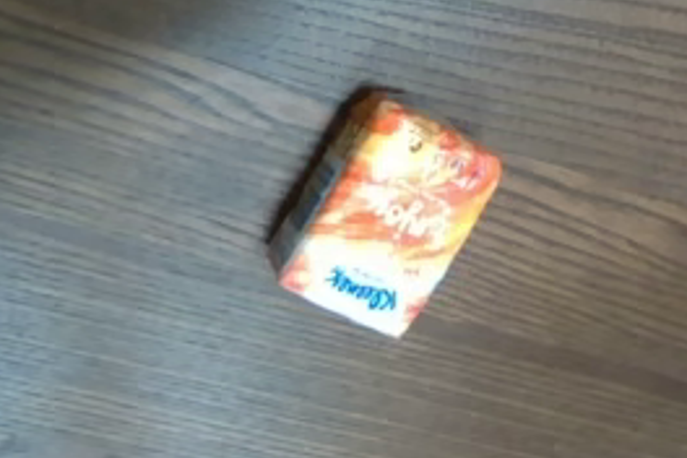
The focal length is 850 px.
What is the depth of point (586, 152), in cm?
32.4
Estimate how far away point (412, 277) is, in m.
0.296
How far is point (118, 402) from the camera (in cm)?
32.3
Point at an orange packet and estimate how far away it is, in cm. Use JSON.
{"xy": [399, 186], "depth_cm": 28.4}
